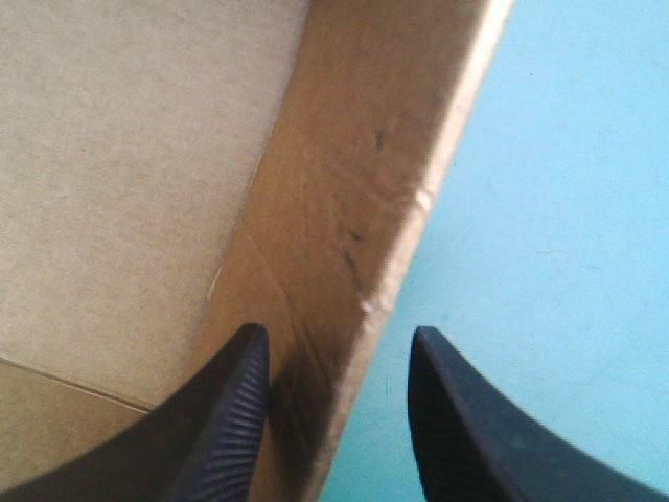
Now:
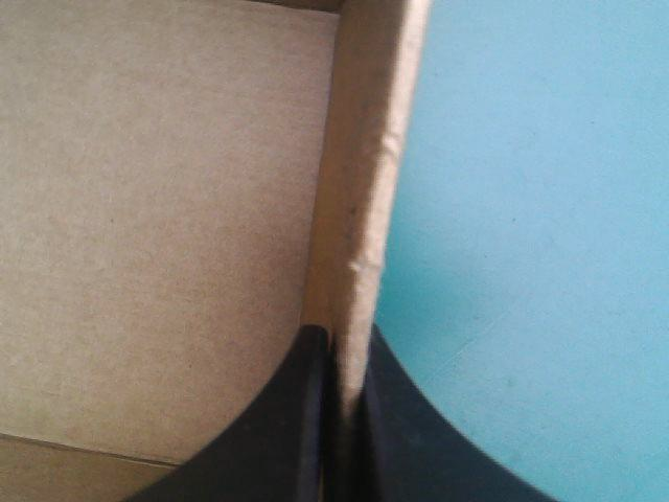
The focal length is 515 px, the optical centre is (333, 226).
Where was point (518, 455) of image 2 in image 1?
hidden
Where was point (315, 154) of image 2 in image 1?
[275, 103]
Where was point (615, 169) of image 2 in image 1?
[553, 126]
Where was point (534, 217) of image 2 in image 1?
[480, 169]
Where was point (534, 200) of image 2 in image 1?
[480, 153]
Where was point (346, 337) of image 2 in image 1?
moved
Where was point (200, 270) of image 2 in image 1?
[161, 214]
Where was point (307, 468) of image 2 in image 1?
on the gripper
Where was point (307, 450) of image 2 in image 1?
on the gripper
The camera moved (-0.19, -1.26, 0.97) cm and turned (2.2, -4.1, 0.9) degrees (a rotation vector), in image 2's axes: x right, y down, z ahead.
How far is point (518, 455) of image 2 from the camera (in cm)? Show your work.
Match in image 1: hidden, so can't triangulate
Depth by eye ≈ 19.7 cm
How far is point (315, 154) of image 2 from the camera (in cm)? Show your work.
Match in image 1: (275, 103)
Lens distortion: small
With the camera's turn undone = (275, 103) rotated by (-2.2, 4.1, -0.9) degrees = (311, 125)
Disparity in y = 125 - 154 = -29 px
Pixels from centre = 125 - 226 = -101 px
Depth = (focal length · move down - pixels from centre · move ahead) / disparity = (515 · (-1.26) - (-101) · 0.97) / (-29) = (-648.9 - (-97.97)) / (-29) = -550.93 / (-29) = 19.0 cm
